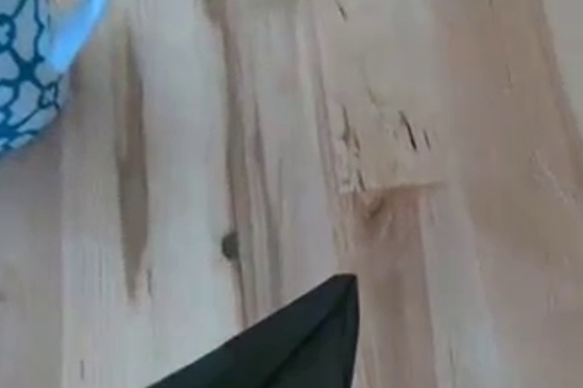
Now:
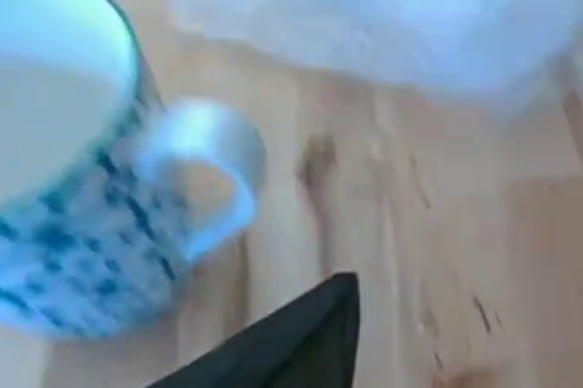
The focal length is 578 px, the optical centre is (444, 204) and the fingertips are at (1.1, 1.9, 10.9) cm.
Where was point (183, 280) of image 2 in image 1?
[59, 98]
